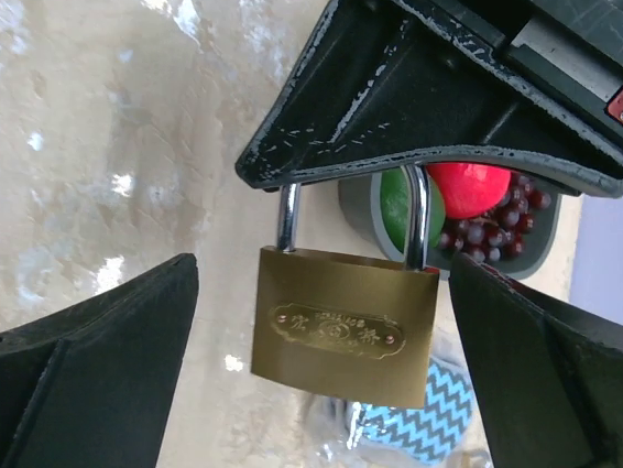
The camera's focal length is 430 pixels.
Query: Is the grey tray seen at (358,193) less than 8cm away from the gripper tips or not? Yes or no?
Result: no
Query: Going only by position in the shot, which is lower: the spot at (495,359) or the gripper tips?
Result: In the shot, the spot at (495,359) appears lower than the gripper tips.
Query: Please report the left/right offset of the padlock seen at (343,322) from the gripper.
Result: Lining my fingers up with the padlock takes a sideways move of 0.7cm to the right.
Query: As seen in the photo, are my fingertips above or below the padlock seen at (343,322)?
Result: In the photo, the fingertips are above the padlock seen at (343,322).
